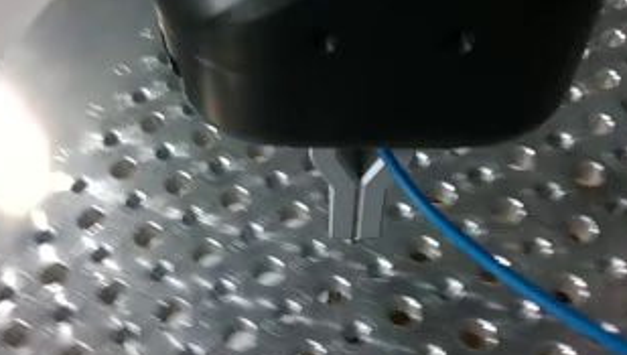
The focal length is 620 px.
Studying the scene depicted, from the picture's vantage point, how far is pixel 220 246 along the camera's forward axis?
184 millimetres

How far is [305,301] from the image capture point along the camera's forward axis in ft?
0.56

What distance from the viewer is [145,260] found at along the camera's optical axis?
183 millimetres

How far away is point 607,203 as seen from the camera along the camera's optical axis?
0.18 m

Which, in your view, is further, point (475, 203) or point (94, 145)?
point (94, 145)

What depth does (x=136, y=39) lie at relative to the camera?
23.7 centimetres

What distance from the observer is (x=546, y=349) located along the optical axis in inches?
6.28

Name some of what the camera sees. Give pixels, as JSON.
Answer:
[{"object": "blue cable", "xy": [526, 285]}]

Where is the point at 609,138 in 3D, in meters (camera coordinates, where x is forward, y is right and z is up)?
(0.194, 0.093, 0.012)

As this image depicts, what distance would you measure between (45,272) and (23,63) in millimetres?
91

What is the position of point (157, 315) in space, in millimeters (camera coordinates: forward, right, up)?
(173, -44, -39)

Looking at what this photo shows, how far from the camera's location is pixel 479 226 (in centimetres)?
18.1

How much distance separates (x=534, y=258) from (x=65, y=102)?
166mm

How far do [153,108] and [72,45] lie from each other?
0.160 ft

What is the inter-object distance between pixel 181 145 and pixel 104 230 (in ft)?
0.12

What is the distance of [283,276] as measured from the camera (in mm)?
177

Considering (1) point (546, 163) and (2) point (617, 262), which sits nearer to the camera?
(2) point (617, 262)
